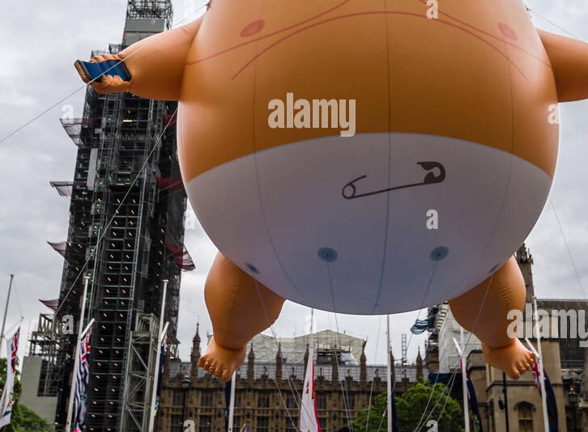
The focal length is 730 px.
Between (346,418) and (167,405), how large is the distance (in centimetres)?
1728

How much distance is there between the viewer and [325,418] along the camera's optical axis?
240 ft

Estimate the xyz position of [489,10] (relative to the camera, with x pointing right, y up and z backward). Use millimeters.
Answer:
(1845, 1941, -6741)

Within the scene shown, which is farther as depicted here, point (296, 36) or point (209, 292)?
point (209, 292)

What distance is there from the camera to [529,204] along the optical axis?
6.98 m

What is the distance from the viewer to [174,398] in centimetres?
7373

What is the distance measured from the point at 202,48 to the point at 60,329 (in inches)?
2504

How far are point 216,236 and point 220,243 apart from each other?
87mm

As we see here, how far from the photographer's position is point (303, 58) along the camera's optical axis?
6288 millimetres

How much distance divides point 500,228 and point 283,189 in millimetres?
2091

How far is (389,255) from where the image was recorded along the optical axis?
6.66 metres

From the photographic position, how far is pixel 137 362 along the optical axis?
217 feet

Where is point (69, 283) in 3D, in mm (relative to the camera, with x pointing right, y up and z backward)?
(-21003, -6240, -69957)

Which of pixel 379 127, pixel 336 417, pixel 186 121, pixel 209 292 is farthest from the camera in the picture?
pixel 336 417

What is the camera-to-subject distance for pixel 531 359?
9656 mm

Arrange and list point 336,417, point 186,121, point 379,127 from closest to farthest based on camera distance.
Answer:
point 379,127 < point 186,121 < point 336,417

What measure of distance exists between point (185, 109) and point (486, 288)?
13.4 feet

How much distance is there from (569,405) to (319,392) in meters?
26.9

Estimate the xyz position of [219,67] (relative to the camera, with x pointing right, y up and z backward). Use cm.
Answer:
(-72, 142, -693)

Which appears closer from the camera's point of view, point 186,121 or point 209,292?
point 186,121

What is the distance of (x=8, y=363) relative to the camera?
29.6 meters

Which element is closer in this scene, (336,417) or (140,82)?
(140,82)

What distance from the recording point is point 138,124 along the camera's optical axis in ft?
230
